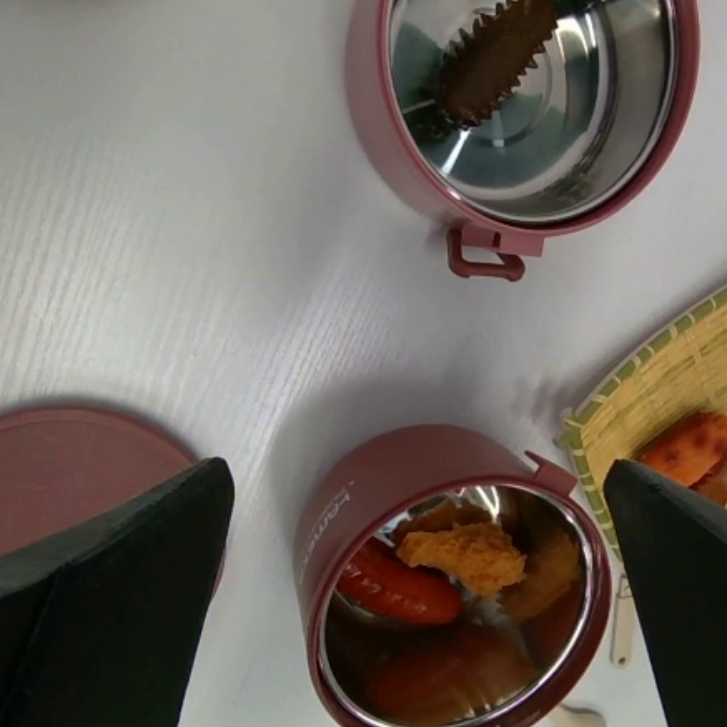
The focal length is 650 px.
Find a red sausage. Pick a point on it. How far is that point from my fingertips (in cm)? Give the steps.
Where the fingertips would meet: at (423, 476), depth ~ 14.9 cm
Red sausage: at (393, 589), depth ~ 34.8 cm
Ahead = object depth - fingertip depth = 34.8 - 14.9 = 19.9 cm
Right of the fingertips ~ -1.9 cm
Down from the fingertips ~ 8.7 cm
Total distance = sqrt(ahead**2 + right**2 + down**2) = sqrt(19.9**2 + (-1.9)**2 + 8.7**2) = 21.8 cm
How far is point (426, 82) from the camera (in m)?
0.305
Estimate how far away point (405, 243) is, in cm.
32.9
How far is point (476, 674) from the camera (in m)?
0.338
